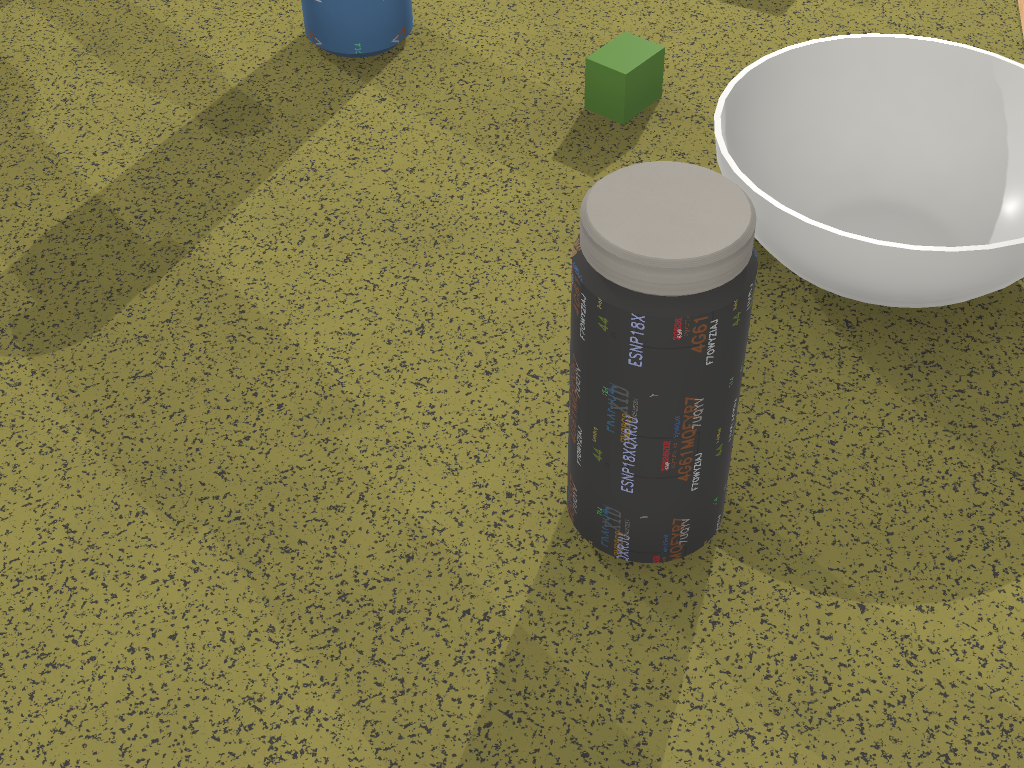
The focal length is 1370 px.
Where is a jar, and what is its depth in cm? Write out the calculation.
Position in the image: (657, 356)
Endpoints: (570, 359), (743, 364)
Size in the image = √((743 − 570)² + (364 − 359)²) = 173 px
Physical size ≈ 5.9 cm
Distance = focal length × physical size / size in the image = 1370 × 5.9 / 173 = 46.7 cm
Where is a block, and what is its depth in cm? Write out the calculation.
Position in the image: (624, 77)
Endpoints: (620, 123), (626, 32)
Size in the image = √((626 − 620)² + (123 − 32)²) = 91 px
Physical size ≈ 5.2 cm
Distance = focal length × physical size / size in the image = 1370 × 5.2 / 91 = 78.3 cm
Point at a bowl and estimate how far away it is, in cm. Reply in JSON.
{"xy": [882, 165], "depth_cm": 69.0}
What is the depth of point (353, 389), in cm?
59.5
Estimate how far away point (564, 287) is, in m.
0.643
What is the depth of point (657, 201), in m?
0.442
